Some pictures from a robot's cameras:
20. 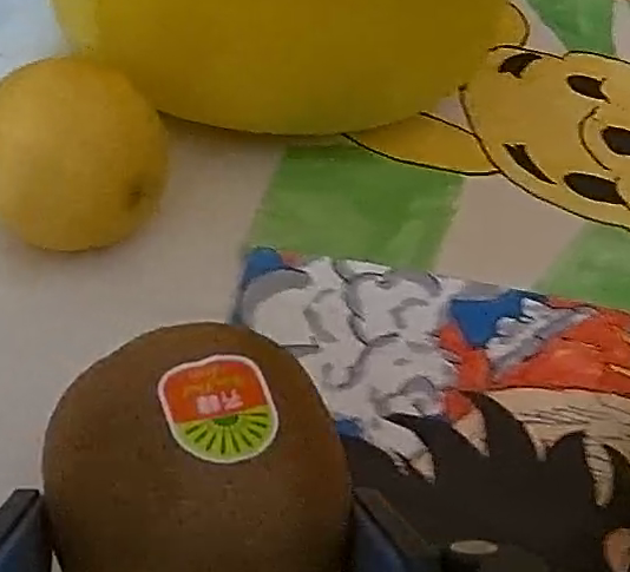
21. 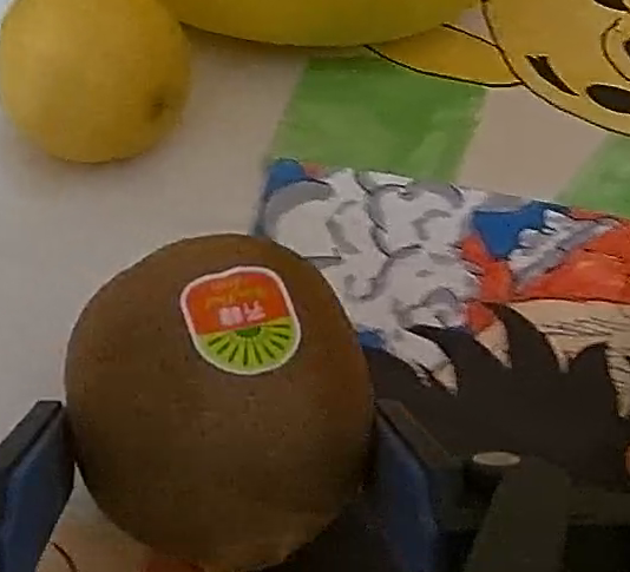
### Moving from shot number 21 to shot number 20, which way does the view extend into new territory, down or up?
up

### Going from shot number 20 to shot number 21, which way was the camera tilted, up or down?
down

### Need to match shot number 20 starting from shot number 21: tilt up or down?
up

